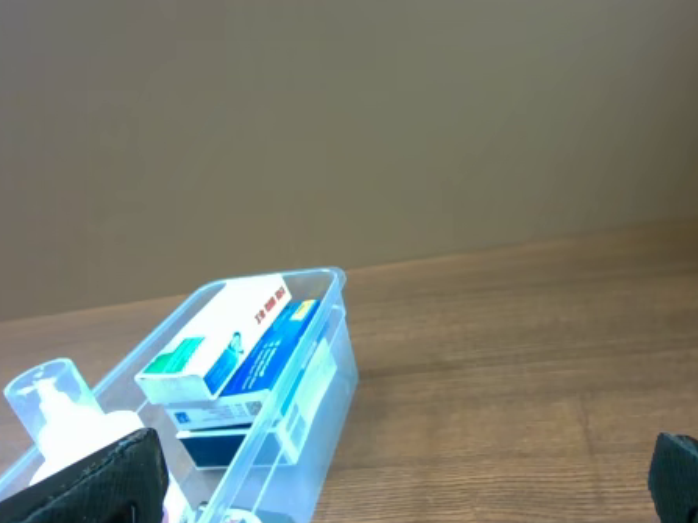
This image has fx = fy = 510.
how long the box near (x=188, y=372) in real life
A. 25.9 centimetres
B. 12.4 centimetres

B

Who's closer to the camera, the bottle or the box near (x=188, y=372)?
A. the bottle
B. the box

A

Taking depth into account, what's the distance between the bottle near (x=67, y=422) and the box near (x=188, y=372)?
A. 7.3 centimetres
B. 3.8 centimetres
C. 13.9 centimetres

A

